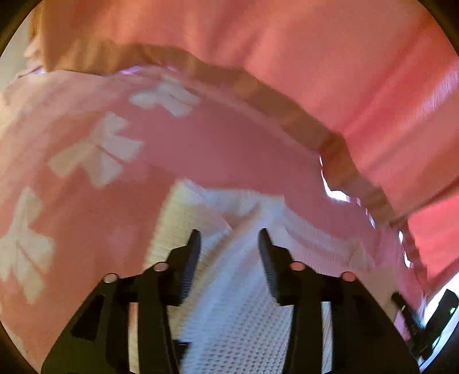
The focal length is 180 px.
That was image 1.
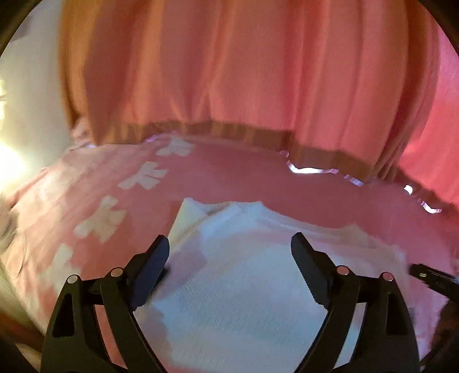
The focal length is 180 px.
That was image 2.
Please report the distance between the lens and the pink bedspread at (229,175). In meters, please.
0.401 metres.
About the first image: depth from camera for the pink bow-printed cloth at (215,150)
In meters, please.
0.224 metres.
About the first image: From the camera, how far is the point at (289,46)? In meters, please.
0.183 metres.
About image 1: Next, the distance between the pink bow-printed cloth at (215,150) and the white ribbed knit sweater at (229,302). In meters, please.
0.176 metres.
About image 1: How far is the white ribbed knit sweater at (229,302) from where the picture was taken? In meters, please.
0.134 metres.
